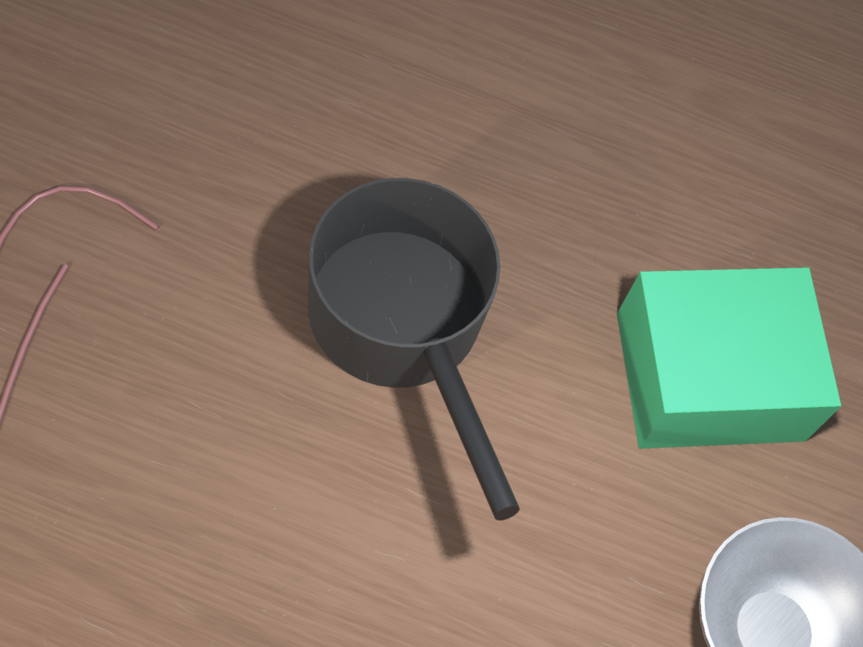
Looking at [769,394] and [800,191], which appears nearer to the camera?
[769,394]

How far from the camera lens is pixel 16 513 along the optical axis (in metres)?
1.179

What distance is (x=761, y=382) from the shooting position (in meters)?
1.219

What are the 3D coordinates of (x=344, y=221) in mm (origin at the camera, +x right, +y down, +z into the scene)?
(-80, -95, 1282)

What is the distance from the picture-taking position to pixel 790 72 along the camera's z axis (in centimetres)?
148.7

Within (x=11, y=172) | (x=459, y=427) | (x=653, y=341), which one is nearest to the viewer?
(x=459, y=427)

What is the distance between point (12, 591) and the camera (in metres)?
1.150

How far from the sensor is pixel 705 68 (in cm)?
147.6

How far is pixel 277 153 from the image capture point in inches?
53.74

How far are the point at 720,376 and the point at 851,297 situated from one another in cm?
23.8

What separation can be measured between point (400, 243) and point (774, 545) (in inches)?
17.52

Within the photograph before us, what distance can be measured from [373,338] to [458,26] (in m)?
0.433

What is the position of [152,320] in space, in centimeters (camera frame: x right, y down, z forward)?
(-25.6, -0.2, 127.1)

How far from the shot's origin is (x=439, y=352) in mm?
1186

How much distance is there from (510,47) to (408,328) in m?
0.352

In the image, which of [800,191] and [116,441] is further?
[800,191]

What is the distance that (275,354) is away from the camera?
1.272 meters

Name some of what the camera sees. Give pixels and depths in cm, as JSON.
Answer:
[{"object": "box", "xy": [725, 357], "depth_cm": 122.5}]
